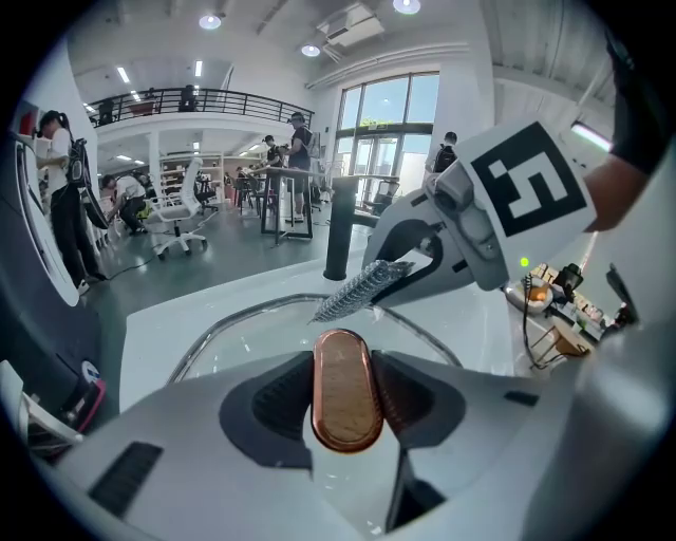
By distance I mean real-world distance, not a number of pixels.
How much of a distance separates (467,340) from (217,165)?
5.837m

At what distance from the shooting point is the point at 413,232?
146mm

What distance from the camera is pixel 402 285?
14.3 cm

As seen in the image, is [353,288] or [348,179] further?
[348,179]

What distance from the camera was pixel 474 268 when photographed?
10.1cm

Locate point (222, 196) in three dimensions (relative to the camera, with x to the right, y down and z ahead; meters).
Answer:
(-3.313, -2.119, 3.655)

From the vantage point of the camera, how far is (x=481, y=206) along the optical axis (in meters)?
0.085

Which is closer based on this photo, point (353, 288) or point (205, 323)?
point (353, 288)

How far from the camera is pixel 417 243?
0.157m

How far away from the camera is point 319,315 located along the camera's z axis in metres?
0.137

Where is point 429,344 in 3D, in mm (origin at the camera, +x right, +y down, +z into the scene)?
(125, 104, 189)

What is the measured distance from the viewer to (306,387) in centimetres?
8.1

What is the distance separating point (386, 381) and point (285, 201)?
2.283 meters

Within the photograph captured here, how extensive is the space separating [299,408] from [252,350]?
11.5 centimetres

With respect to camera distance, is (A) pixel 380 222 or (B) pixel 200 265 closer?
(A) pixel 380 222

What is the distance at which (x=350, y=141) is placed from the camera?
4.002 meters

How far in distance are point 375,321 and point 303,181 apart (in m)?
1.874
